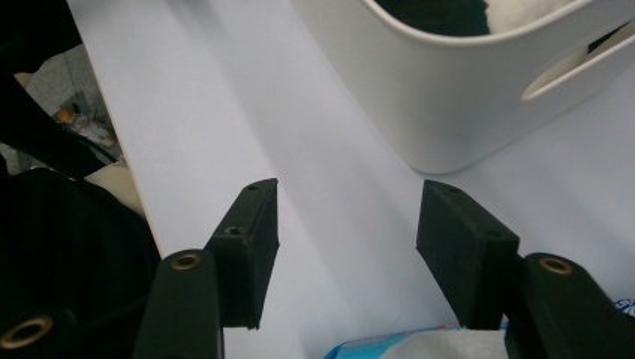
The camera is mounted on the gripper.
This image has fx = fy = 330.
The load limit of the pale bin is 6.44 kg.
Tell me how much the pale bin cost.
Can't tell from the photo.
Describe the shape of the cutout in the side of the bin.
Elongated with rounded ends.
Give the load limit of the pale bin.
The load limit of the pale bin is 6.44 kg.
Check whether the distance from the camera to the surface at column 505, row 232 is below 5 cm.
No.
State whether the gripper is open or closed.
It is open.
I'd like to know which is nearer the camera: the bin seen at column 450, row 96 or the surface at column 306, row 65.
Should be the bin seen at column 450, row 96.
